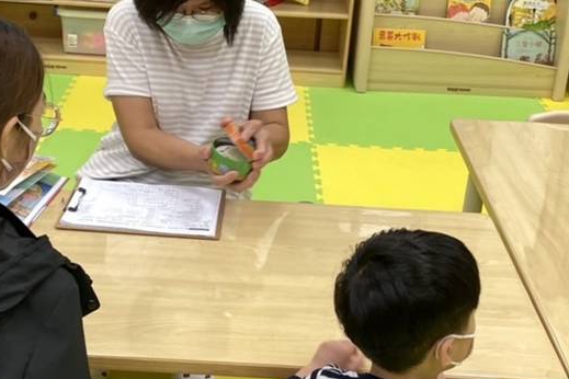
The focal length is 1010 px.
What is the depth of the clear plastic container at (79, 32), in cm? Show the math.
Edge pixels: (56, 12), (107, 12)
Physical size: about 25.1 cm
Size in pixels = 107 - 56 = 51 px
Depth = focal length * physical size / size in pixels = 1010 * 25.1 / 51 = 497.1 cm
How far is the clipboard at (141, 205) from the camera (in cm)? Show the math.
Edge pixels: (67, 202), (222, 213)
Physical size: about 34.9 cm
Size in pixels = sqrt((222 - 67)^2 + (213 - 202)^2) = 155 px
Depth = focal length * physical size / size in pixels = 1010 * 34.9 / 155 = 227.4 cm
